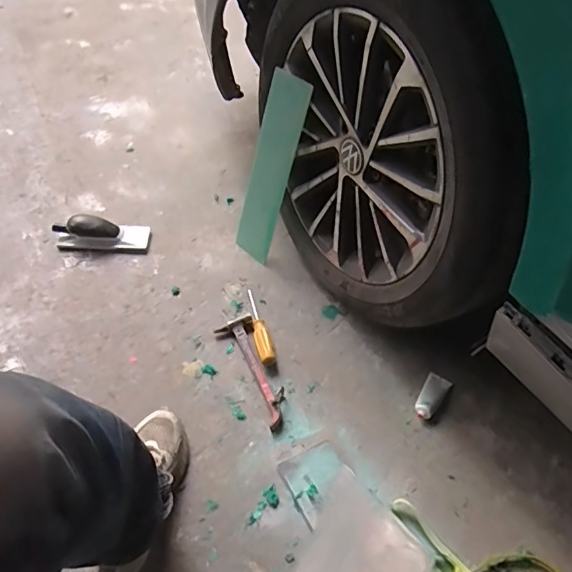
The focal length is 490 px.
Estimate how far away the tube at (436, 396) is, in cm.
90.9
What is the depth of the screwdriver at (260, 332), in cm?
98.7
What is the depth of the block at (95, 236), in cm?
110.7
